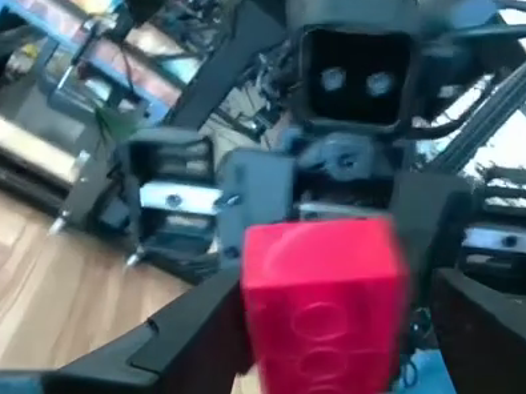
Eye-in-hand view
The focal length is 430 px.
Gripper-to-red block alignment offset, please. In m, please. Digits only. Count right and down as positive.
(-0.007, -0.015)
